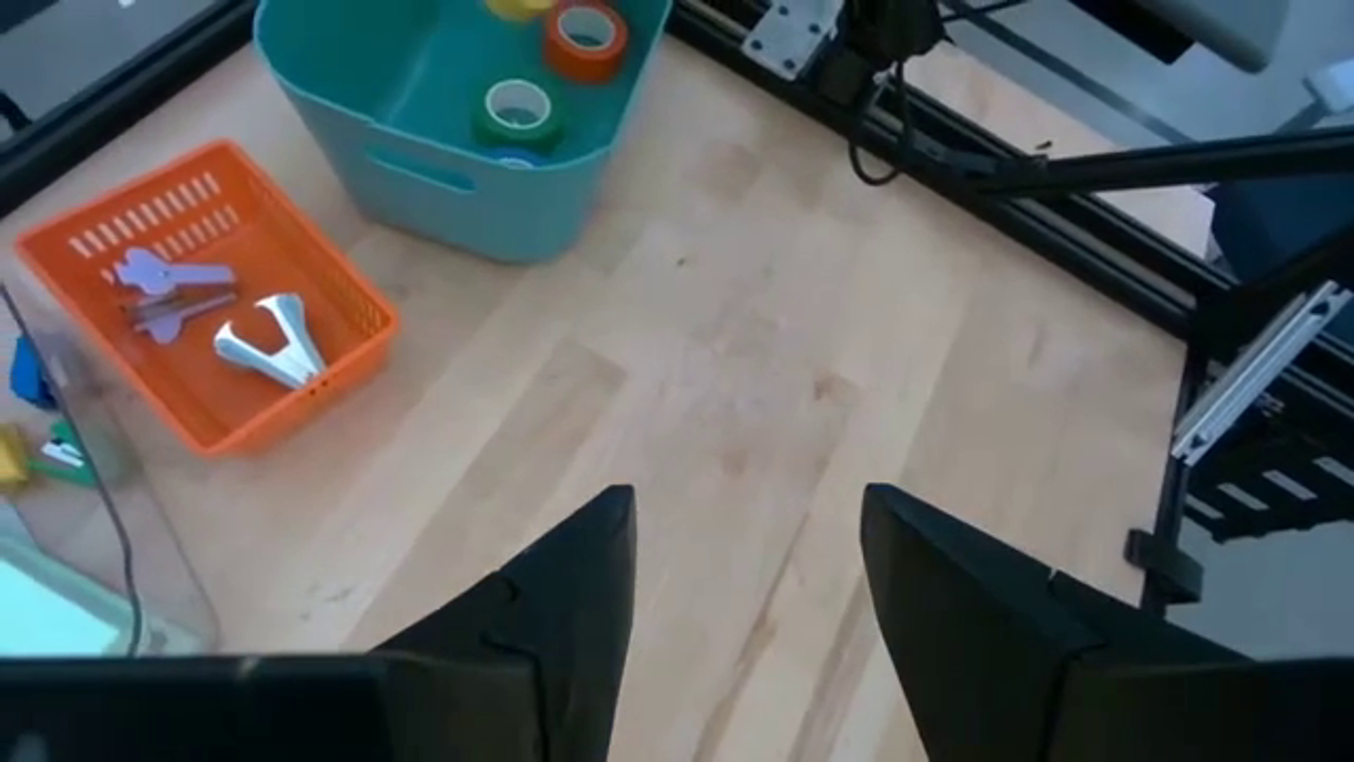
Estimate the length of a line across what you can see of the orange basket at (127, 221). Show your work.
Physical span ~ 15.3 cm
Edges: (114, 191), (323, 410)
Span in the image = sqrt((323 - 114)**2 + (410 - 191)**2) = 303 px
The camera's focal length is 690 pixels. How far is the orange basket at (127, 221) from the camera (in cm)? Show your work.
Depth = focal length * physical span / span in the image = 690 * 15.3 / 303 = 34.8 cm
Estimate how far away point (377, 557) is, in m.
0.365
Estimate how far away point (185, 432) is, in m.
0.316
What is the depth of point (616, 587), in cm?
8.7
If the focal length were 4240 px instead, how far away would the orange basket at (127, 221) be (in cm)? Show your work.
Depth = focal length * physical span / span in the image = 4240 * 15.3 / 303 = 214.1 cm
